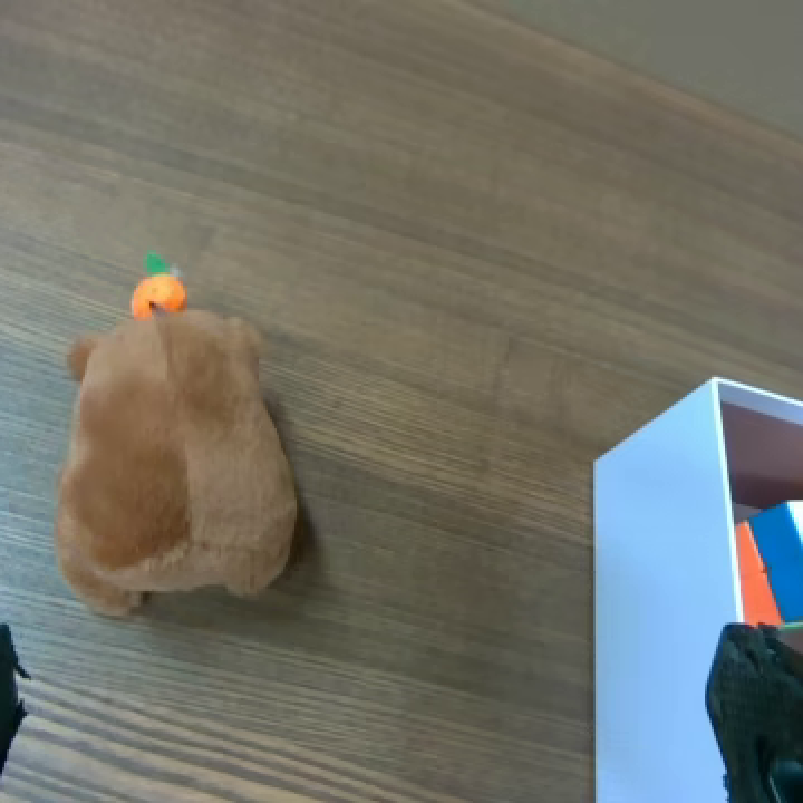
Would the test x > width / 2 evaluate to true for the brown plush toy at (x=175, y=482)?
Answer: no
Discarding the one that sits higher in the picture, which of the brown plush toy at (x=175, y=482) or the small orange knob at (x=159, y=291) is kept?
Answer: the brown plush toy
